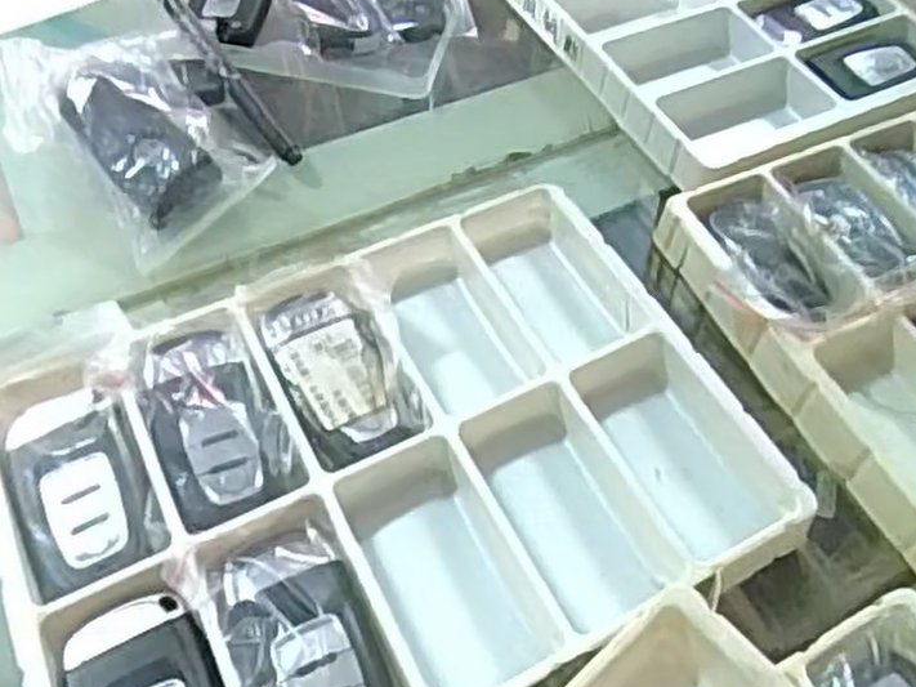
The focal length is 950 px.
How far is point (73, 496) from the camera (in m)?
0.31
